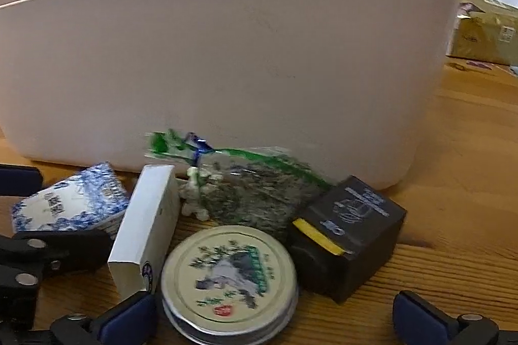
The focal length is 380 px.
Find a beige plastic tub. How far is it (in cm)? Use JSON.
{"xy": [308, 46], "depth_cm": 13.5}
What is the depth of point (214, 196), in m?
0.166
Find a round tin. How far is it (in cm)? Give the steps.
Position in the image: (229, 291)
Opposite edges: (160, 288), (297, 288)
Span in pixels = 297 − 160 = 137 px
Physical span ≈ 5.3 cm
Depth = focal length × physical span ÷ span in pixels = 380 × 5.3 ÷ 137 = 14.7 cm
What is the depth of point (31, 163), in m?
0.232
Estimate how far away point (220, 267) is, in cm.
14.8
